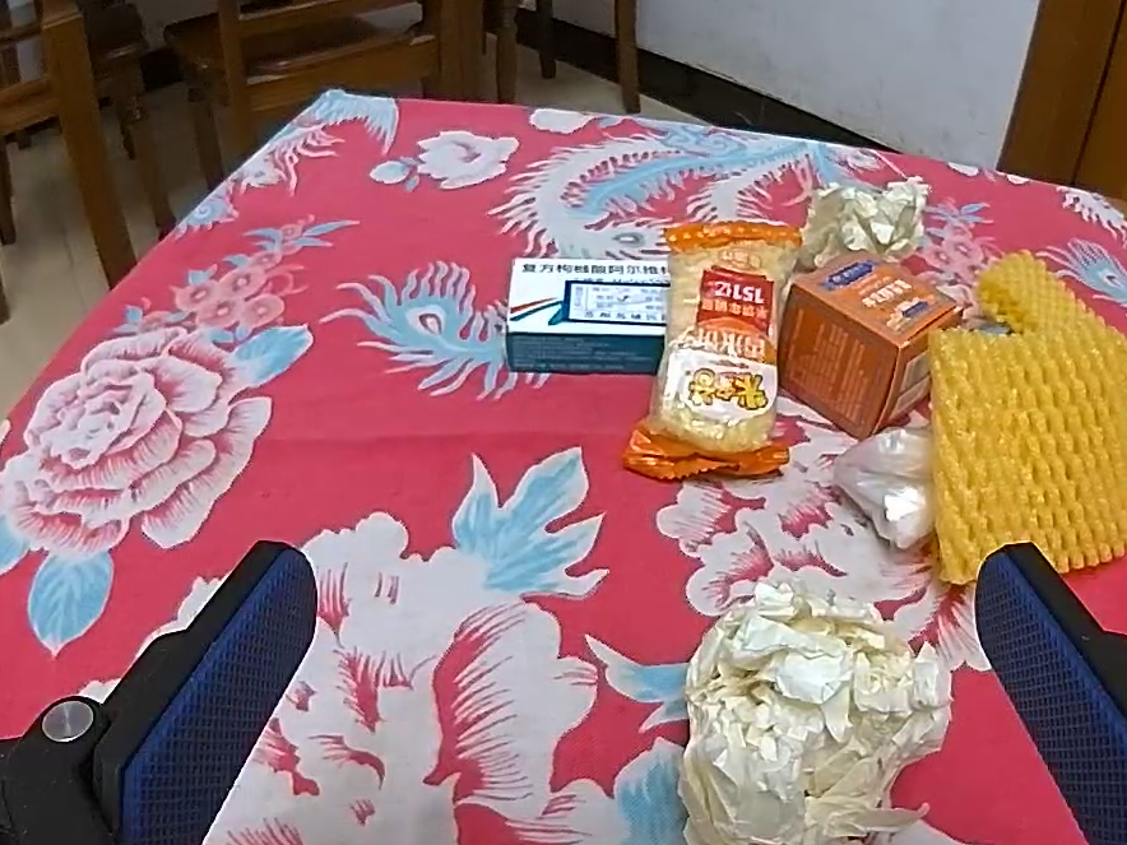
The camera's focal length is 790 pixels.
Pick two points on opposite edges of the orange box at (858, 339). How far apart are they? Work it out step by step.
Physical size ≈ 6.2 cm
Edge pixels: (825, 417), (892, 261)
Apparent size = √((892 − 825)² + (417 − 261)²) = 170 px
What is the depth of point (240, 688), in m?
0.080
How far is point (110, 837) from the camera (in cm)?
4.6
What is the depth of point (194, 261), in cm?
33.0
